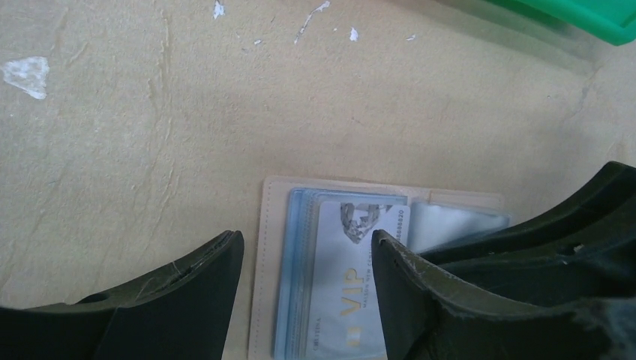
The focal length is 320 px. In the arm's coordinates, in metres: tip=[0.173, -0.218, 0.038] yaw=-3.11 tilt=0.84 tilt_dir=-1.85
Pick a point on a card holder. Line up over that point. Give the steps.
Card holder: pixel (268, 263)
Going straight down, the gripper lands at: (295, 229)
Offset right in the picture ≈ -0.013 m
Offset up in the picture ≈ -0.020 m
Picture right, in the arm's axes = (cos(yaw), sin(yaw)) = (cos(-3.11), sin(-3.11)) = (-1.000, -0.032)
Picture up, in the arm's axes = (-sin(yaw), cos(yaw)) = (0.032, -1.000)
Move = offset right × picture right + offset up × picture up = -0.013 × (-1.000, -0.032) + (-0.020) × (0.032, -1.000) = (0.012, 0.020) m
Goal = tip + move = (0.173, -0.218) + (0.012, 0.020) = (0.185, -0.198) m
Distance to move = √(0.012² + 0.020²) = 0.023 m
Lined up to begin with (within 0.02 m)? 0.023 ≥ 0.02, so no
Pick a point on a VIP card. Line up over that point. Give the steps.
VIP card: pixel (352, 270)
Going straight down, the gripper lands at: (295, 229)
Offset right in the picture ≈ 0.031 m
Offset up in the picture ≈ -0.024 m
Picture right, in the arm's axes = (cos(yaw), sin(yaw)) = (cos(-3.11), sin(-3.11)) = (-1.000, -0.032)
Picture up, in the arm's axes = (-sin(yaw), cos(yaw)) = (0.032, -1.000)
Move = offset right × picture right + offset up × picture up = 0.031 × (-1.000, -0.032) + (-0.024) × (0.032, -1.000) = (-0.032, 0.023) m
Goal = tip + move = (0.173, -0.218) + (-0.032, 0.023) = (0.141, -0.195) m
Distance to move = √((-0.032)² + 0.023²) = 0.039 m
Lined up to begin with (within 0.02 m)? 0.039 ≥ 0.02, so no
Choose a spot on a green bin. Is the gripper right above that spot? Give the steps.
Green bin: pixel (600, 22)
Going straight down, the gripper lands at: (295, 229)
Offset right in the picture ≈ 0.179 m
Offset up in the picture ≈ 0.119 m
Picture right, in the arm's axes = (cos(yaw), sin(yaw)) = (cos(-3.11), sin(-3.11)) = (-1.000, -0.032)
Picture up, in the arm's axes = (-sin(yaw), cos(yaw)) = (0.032, -1.000)
Move = offset right × picture right + offset up × picture up = 0.179 × (-1.000, -0.032) + 0.119 × (0.032, -1.000) = (-0.175, -0.125) m
Goal = tip + move = (0.173, -0.218) + (-0.175, -0.125) = (-0.002, -0.343) m
Distance to move = √((-0.175)² + (-0.125)²) = 0.215 m
Lined up (within 0.02 m)? 0.215 ≥ 0.02, so no
